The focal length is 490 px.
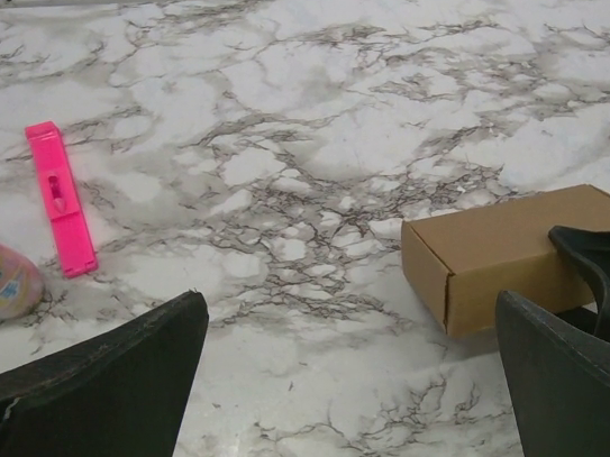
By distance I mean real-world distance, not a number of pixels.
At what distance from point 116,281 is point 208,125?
0.576 feet

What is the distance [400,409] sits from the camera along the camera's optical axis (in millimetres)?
359

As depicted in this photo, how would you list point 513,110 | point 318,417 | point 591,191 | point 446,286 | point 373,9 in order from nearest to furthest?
point 446,286 < point 318,417 < point 591,191 < point 513,110 < point 373,9

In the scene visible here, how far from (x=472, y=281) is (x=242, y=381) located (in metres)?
0.19

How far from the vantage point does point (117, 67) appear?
538 millimetres

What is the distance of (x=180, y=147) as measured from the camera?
486 mm

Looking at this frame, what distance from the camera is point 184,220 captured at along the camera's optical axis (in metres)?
0.45

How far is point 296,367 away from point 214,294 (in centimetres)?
9.1

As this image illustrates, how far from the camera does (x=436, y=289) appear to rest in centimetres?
33.4

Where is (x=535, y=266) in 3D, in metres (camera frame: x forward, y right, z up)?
(0.318, 0.159, -0.026)

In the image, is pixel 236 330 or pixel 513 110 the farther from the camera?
pixel 513 110

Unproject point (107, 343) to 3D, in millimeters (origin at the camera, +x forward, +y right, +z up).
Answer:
(106, -40, -24)

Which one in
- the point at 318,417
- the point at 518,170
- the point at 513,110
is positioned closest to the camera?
the point at 318,417

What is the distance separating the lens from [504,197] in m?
0.45

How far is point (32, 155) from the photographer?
48.4 cm

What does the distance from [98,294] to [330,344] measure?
0.626ft

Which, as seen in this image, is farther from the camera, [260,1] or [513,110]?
[260,1]

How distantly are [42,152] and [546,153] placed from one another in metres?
0.48

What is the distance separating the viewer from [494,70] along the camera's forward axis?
1.758ft

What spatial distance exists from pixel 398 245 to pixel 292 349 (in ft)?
0.43

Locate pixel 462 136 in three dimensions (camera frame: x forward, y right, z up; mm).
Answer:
(488, 163, 95)

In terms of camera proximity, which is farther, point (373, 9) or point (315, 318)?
point (373, 9)

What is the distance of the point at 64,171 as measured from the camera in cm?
46.2
